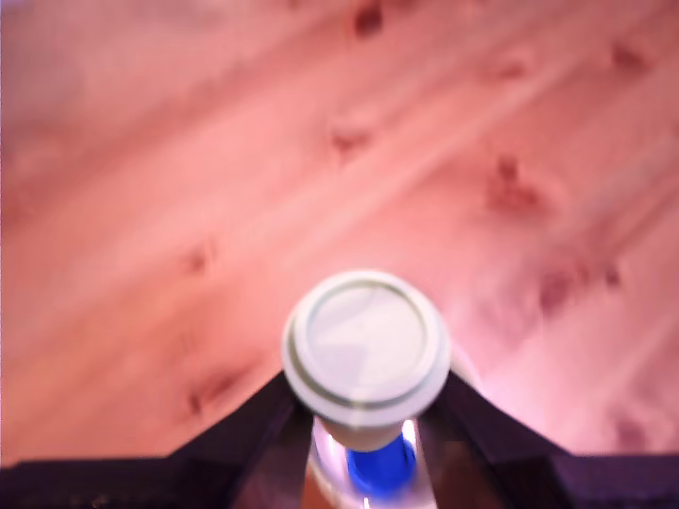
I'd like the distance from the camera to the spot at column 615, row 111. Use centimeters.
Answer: about 39 centimeters
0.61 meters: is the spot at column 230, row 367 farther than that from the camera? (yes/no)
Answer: no
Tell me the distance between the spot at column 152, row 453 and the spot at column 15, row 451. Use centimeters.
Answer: about 8 centimeters
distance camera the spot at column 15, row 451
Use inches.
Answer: about 11 inches
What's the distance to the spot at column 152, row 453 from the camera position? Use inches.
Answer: about 11 inches
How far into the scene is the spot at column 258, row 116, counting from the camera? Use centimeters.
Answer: about 38 centimeters
